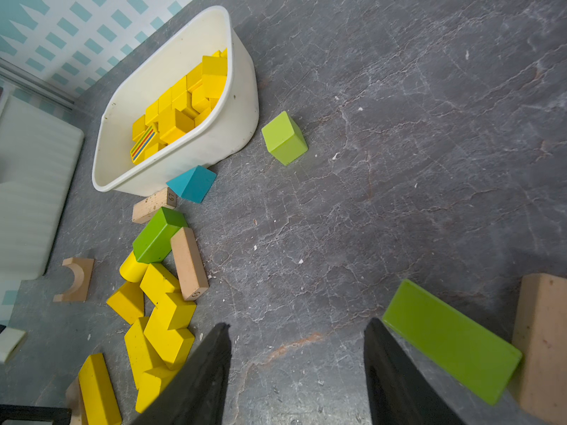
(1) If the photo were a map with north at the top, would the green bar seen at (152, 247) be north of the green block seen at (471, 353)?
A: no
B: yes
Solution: B
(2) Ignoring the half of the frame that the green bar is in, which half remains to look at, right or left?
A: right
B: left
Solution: A
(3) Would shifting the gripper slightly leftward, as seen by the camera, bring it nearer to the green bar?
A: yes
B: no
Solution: A
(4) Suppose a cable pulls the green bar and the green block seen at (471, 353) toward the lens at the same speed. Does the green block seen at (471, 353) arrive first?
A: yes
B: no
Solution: A
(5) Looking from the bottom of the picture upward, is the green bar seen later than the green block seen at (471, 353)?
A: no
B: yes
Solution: B
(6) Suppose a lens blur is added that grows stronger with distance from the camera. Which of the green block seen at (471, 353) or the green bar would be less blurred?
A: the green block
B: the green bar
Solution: A
